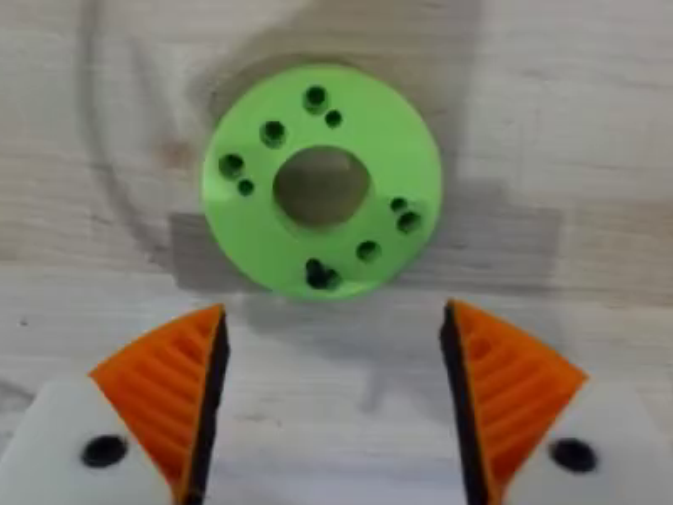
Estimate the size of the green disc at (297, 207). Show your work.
Physical size ≈ 8.8 cm
Edges: (238, 267), (405, 100)
Apparent size = √((405 - 238)² + (267 - 100)²) = 236 px
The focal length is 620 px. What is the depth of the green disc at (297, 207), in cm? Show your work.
Depth = focal length · physical size / apparent size = 620 · 8.8 / 236 = 23.1 cm
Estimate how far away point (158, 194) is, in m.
0.248
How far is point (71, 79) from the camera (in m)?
0.228
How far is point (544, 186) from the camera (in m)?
0.250
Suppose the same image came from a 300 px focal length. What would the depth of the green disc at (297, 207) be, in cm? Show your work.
Depth = focal length · physical size / apparent size = 300 · 8.8 / 236 = 11.2 cm
